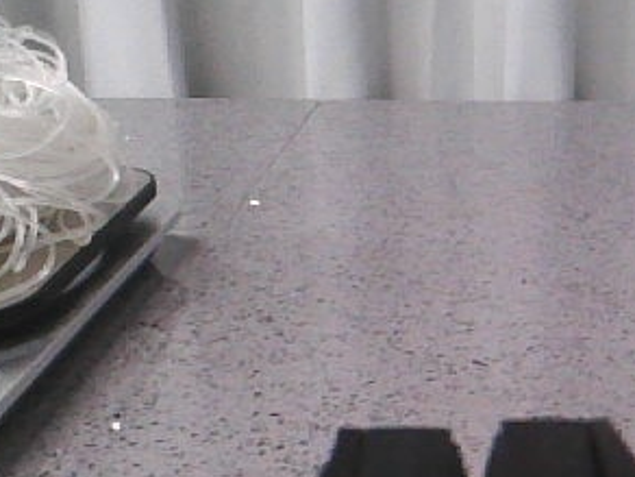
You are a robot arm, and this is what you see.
In this picture, how far from the camera is the surface at [142, 214]? 0.465 m
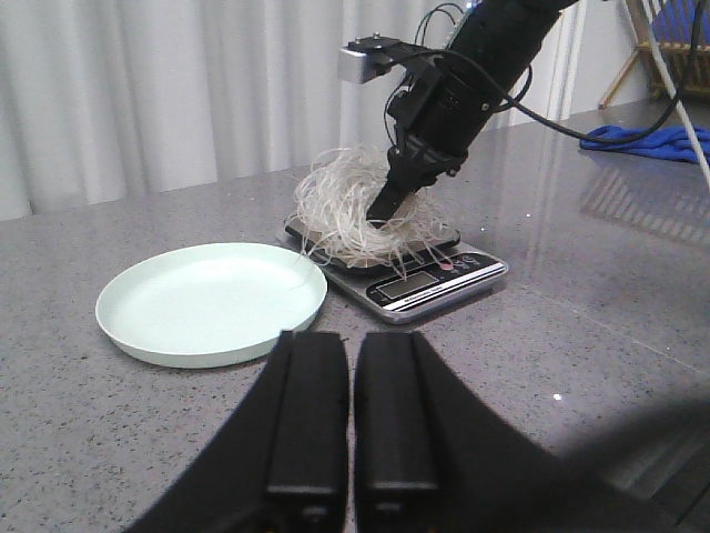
In this picture, how far from the camera is the surface at [599, 399]? 0.369 m
